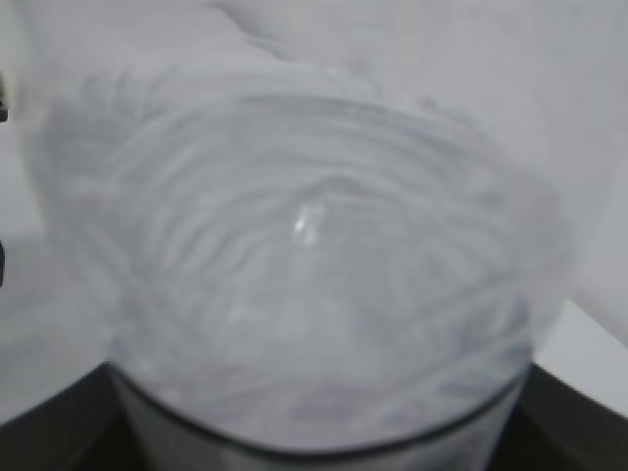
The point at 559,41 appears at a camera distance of 34 centimetres.
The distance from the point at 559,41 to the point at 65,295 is 37 centimetres.
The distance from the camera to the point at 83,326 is 28 centimetres.
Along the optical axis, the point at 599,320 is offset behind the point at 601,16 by 5 centimetres.
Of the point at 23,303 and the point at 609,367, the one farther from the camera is the point at 609,367.
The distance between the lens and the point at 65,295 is 30 centimetres.
